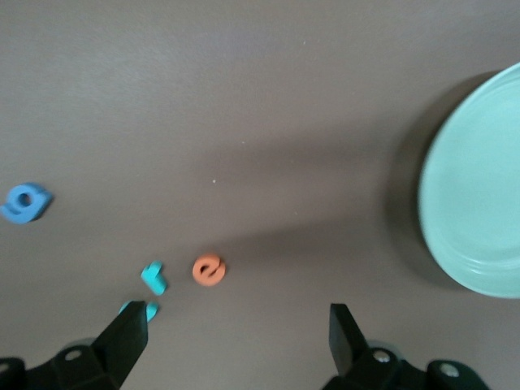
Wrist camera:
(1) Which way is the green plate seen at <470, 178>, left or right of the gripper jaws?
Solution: Right for the green plate seen at <470, 178>.
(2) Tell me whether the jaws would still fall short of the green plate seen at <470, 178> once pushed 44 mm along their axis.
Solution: Yes
